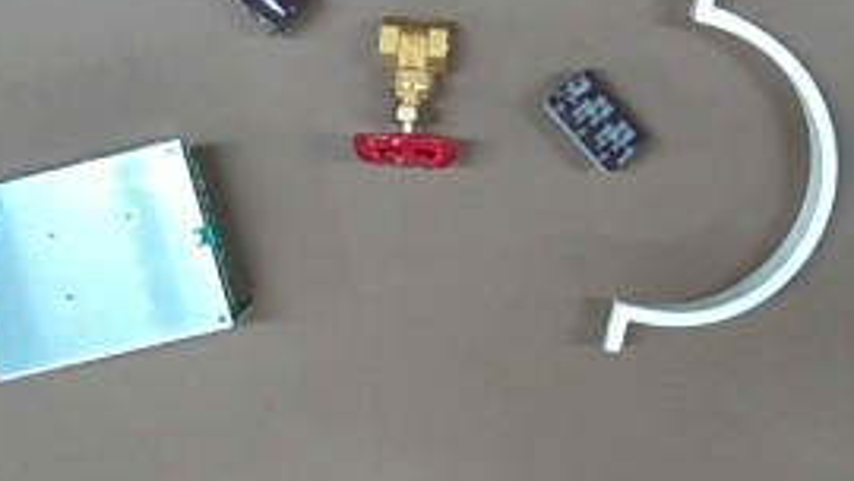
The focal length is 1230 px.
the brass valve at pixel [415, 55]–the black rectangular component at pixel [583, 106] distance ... 0.09 m
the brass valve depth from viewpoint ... 0.61 m
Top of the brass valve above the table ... 0.03 m
